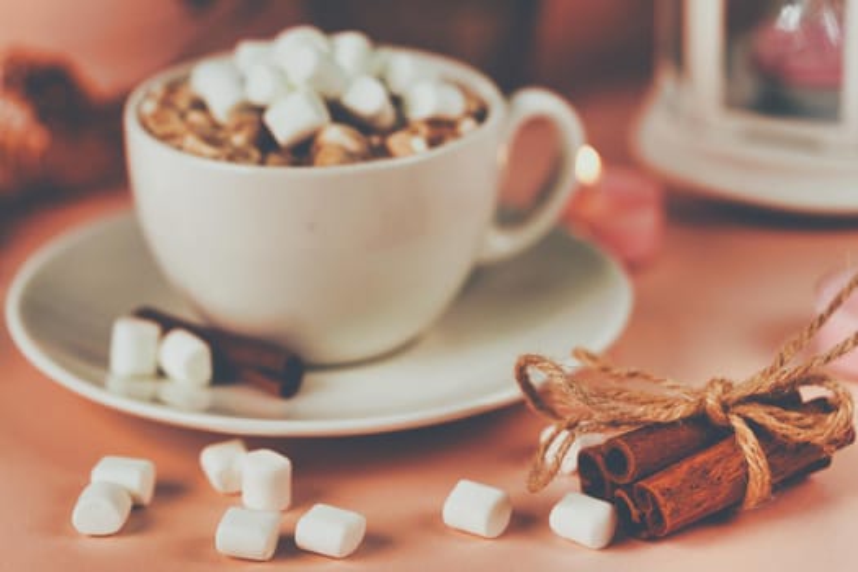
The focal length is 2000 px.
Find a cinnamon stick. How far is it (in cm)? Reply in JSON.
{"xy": [718, 481], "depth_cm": 43.4}
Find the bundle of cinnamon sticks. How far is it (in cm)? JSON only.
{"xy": [690, 469], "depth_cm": 43.2}
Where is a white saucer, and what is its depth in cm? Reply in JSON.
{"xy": [330, 394], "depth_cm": 48.6}
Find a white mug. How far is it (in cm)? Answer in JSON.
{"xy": [340, 227], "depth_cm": 47.1}
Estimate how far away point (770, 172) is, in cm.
59.2
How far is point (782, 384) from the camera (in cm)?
44.3
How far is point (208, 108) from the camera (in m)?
0.490
